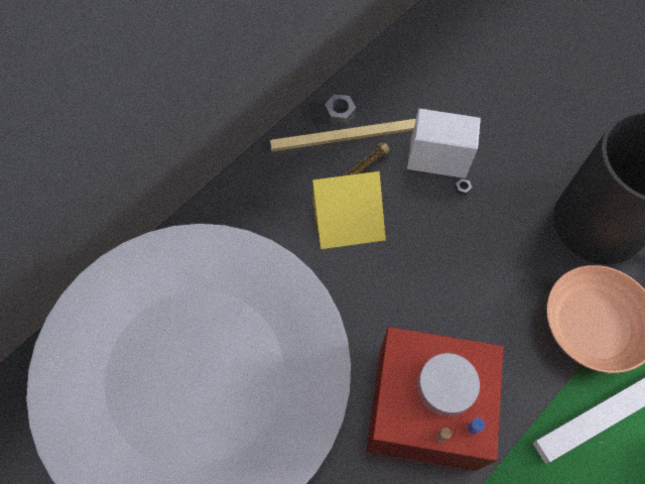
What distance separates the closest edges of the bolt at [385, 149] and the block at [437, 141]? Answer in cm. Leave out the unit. 1.8
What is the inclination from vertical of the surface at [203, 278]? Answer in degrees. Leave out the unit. 72
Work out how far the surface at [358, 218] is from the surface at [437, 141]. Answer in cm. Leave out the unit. 9.5
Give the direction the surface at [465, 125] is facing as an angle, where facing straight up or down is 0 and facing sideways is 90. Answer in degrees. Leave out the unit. 0
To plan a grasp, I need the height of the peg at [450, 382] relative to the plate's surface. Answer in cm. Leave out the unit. 1.5
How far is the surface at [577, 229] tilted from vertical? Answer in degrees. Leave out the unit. 0
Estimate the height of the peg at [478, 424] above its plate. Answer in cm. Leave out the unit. 1.5
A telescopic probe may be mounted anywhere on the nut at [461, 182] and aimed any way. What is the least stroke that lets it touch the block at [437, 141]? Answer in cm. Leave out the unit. 0.4
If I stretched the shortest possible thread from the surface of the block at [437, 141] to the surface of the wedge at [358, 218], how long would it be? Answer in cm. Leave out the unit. 3.9
